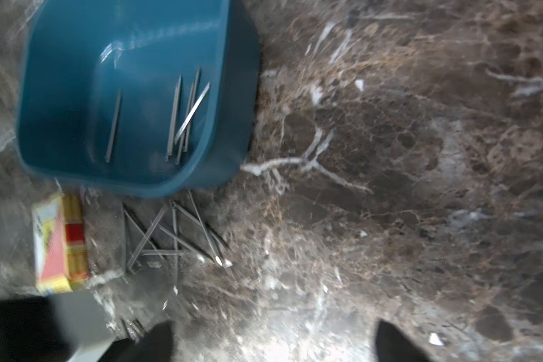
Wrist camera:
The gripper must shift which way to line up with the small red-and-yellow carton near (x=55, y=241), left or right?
Left
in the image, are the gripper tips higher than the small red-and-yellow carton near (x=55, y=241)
No
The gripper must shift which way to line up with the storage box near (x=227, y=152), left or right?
Left
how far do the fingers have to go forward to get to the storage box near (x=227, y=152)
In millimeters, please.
99 millimeters
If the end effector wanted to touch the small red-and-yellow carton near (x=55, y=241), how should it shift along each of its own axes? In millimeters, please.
Left 252 millimeters, then down 84 millimeters, then forward 164 millimeters
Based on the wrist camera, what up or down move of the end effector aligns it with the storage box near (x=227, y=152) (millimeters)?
Up 37 millimeters
